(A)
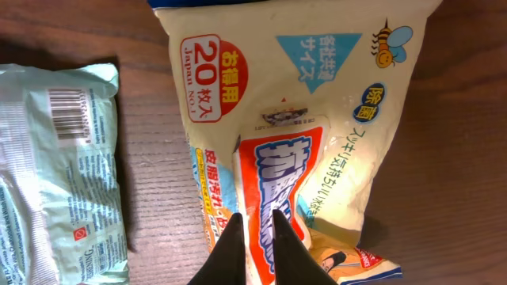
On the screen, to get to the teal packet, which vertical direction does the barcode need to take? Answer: down
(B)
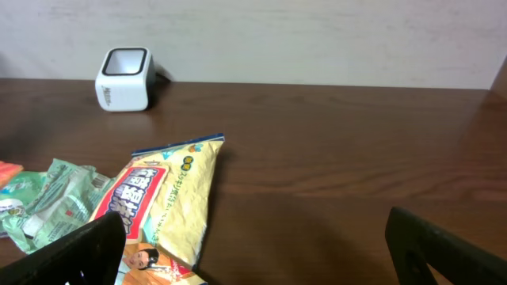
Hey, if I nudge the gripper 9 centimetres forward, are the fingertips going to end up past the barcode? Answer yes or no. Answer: no
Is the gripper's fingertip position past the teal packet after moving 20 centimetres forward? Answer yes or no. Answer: yes
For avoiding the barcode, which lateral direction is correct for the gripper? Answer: right
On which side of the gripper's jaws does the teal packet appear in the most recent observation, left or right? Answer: left
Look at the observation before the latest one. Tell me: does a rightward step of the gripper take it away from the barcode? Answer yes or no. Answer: yes
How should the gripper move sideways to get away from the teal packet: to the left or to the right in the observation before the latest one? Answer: right
